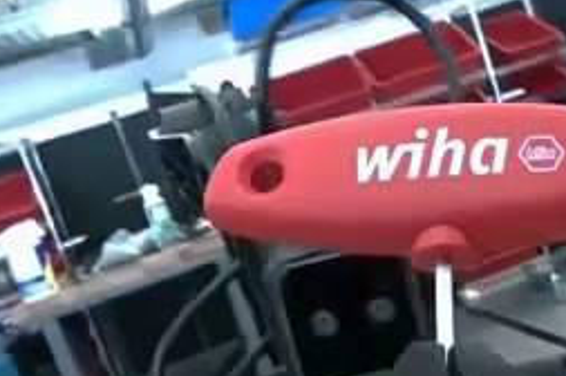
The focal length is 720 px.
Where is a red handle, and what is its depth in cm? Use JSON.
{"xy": [457, 182], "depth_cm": 11.0}
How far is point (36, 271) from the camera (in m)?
2.320
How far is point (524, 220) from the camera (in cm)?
10.9
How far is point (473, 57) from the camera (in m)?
3.636
